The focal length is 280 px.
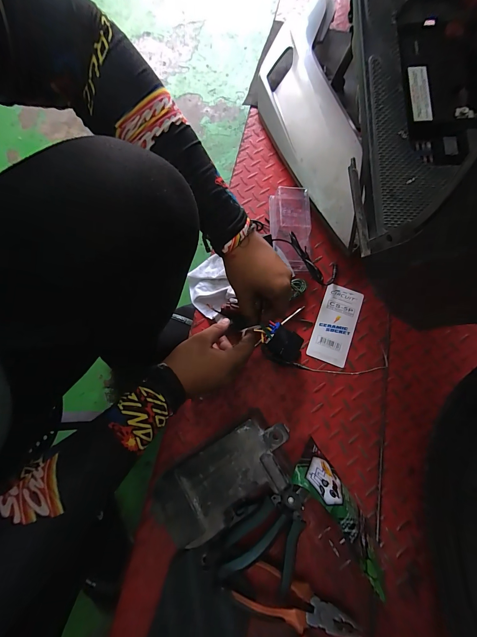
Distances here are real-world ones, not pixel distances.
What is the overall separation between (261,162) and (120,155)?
454 millimetres

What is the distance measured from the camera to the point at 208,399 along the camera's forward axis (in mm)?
488

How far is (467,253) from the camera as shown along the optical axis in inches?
6.32

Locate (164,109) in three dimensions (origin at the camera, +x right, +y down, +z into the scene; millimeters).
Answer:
(-76, -215, 286)

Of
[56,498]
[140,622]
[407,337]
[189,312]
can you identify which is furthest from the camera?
[189,312]

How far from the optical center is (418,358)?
500mm

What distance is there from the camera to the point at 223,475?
0.359 m

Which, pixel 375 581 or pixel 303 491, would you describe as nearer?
pixel 375 581

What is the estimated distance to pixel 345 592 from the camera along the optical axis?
397 millimetres

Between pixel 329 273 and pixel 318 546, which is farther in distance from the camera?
pixel 329 273

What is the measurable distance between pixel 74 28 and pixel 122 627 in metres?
0.670

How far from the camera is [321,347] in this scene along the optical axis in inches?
19.75

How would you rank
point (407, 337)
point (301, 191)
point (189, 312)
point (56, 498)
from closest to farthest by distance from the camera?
point (56, 498) → point (407, 337) → point (301, 191) → point (189, 312)

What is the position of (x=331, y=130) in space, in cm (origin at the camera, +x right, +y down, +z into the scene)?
(18.7, -37.7, 55.4)

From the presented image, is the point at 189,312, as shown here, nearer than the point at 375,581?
No

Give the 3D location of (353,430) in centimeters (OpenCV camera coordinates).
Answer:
(18.9, 18.2, 46.2)

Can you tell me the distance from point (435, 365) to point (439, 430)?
0.509ft

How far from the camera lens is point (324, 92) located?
58.3 cm

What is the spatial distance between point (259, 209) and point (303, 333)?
0.913 ft

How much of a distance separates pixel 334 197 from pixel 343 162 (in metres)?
0.072

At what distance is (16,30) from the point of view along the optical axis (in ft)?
0.681

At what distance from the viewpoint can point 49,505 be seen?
0.260 m

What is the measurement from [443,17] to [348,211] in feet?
0.832
